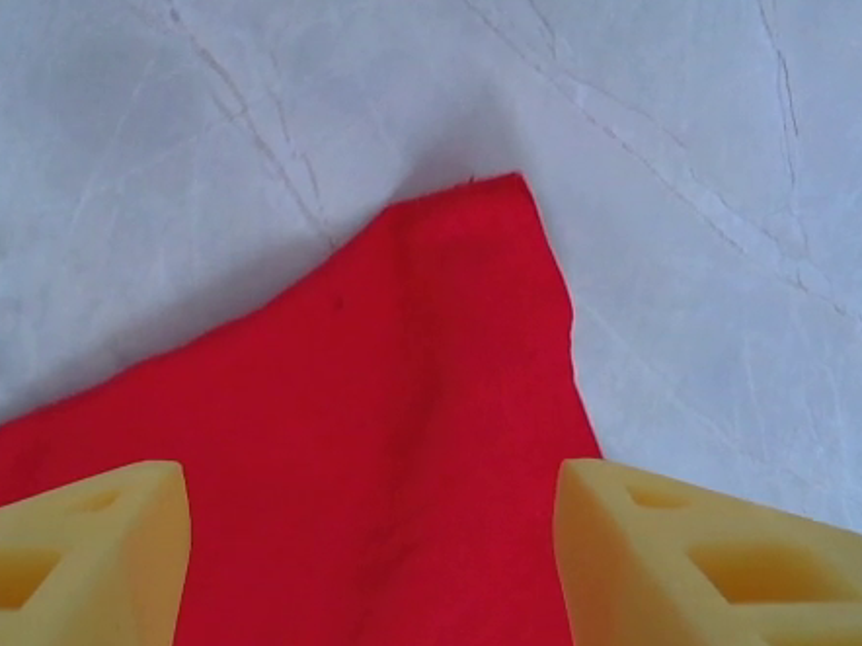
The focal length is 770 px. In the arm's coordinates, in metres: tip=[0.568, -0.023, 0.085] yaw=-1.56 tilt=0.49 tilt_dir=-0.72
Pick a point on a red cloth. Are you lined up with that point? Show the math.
Red cloth: pixel (369, 434)
Where the gripper would land: (273, 376)
Offset right in the image: about 0.020 m
Offset up in the image: about -0.015 m
Image right, in the arm's axes = (cos(yaw), sin(yaw)) = (cos(-1.56), sin(-1.56)) = (0.011, -1.000)
Image up, in the arm's axes = (-sin(yaw), cos(yaw)) = (1.000, 0.011)
Move = offset right * image right + offset up * image up = 0.020 * (0.011, -1.000) + (-0.015) * (1.000, 0.011) = (-0.015, -0.020) m
New position = tip + move = (0.568, -0.023) + (-0.015, -0.020) = (0.553, -0.043) m
Distance to move = sqrt((-0.015)^2 + (-0.020)^2) = 0.025 m
Lined up (within 0.02 m)? 0.025 >= 0.02, so no
